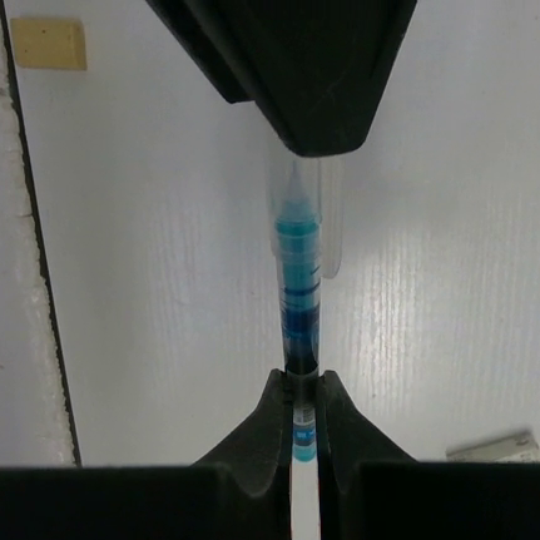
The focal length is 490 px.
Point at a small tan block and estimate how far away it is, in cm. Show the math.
Location: (45, 43)
Edges: (13, 42), (85, 44)
Apparent size = sqrt((85 - 13)^2 + (44 - 42)^2) = 72 px
Physical size ≈ 3.6 cm
Depth = focal length * physical size / apparent size = 490 * 3.6 / 72 = 24.5 cm
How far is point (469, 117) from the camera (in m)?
0.249
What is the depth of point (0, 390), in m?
0.319
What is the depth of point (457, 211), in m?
0.264
